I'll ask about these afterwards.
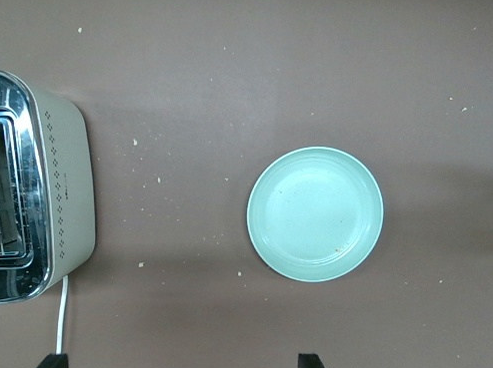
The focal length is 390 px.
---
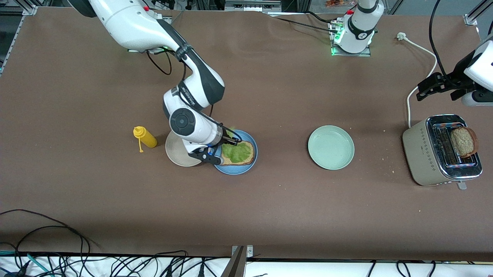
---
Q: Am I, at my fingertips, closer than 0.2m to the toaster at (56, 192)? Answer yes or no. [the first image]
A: no
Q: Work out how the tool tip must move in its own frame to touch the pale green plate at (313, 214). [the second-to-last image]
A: 0.164m right, 0.029m up, 0.413m forward
